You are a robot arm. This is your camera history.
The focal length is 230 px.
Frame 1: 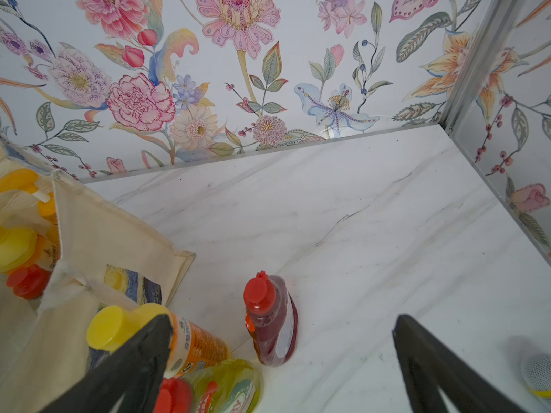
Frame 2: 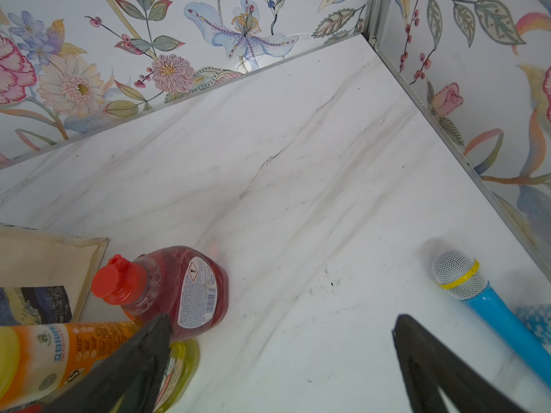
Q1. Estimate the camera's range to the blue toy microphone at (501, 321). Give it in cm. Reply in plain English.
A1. The blue toy microphone at (501, 321) sits 26.4 cm from the camera.

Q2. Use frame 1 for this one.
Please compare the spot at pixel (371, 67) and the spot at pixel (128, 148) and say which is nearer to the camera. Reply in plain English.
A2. Checking the spot at pixel (371, 67) against the spot at pixel (128, 148), the one with less depth is the spot at pixel (371, 67).

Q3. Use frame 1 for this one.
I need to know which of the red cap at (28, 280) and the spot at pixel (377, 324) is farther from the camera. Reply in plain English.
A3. Between the red cap at (28, 280) and the spot at pixel (377, 324), the one lying at greater depth is the spot at pixel (377, 324).

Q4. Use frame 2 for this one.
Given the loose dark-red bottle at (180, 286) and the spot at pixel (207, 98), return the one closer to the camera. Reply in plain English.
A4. Comparing the loose dark-red bottle at (180, 286) with the spot at pixel (207, 98), the nearer to the camera is the loose dark-red bottle at (180, 286).

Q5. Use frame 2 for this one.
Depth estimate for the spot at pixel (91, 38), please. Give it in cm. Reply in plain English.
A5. Seen from the camera, the spot at pixel (91, 38) lies at a depth of 41.7 cm.

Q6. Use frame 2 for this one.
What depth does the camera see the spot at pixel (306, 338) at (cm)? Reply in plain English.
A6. The spot at pixel (306, 338) has a depth from the camera of 31.6 cm.

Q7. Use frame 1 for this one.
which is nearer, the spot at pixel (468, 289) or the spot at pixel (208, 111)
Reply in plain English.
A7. Looking at the spot at pixel (468, 289) and the spot at pixel (208, 111), what sits nearer the lens is the spot at pixel (468, 289).

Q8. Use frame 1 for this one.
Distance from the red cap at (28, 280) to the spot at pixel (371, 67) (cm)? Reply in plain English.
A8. The distance of the spot at pixel (371, 67) from the red cap at (28, 280) is about 66.0 cm.

